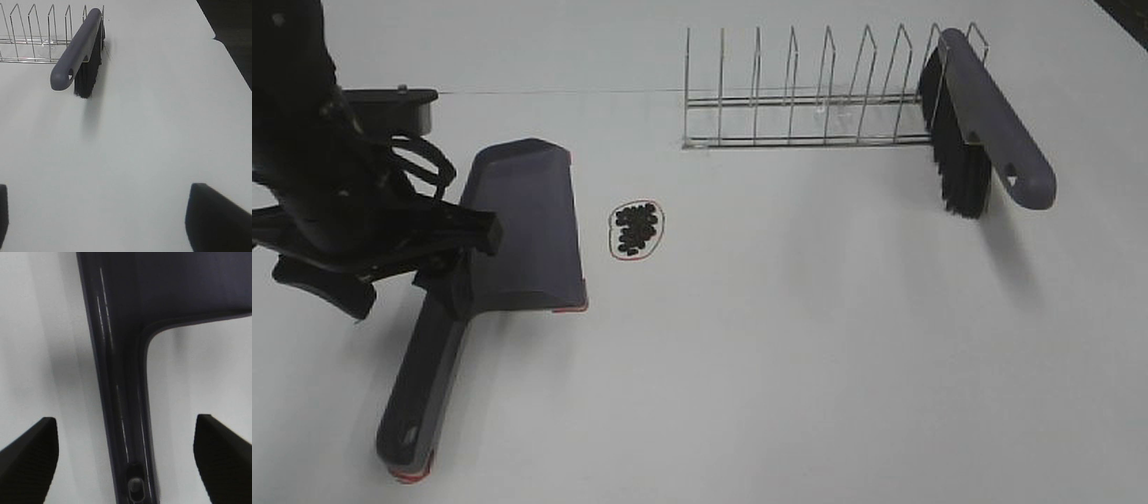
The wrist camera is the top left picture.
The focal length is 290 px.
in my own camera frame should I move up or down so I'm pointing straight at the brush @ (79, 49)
up
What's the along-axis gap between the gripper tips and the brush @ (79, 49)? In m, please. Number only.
0.366
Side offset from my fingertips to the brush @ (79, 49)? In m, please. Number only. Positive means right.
-0.020
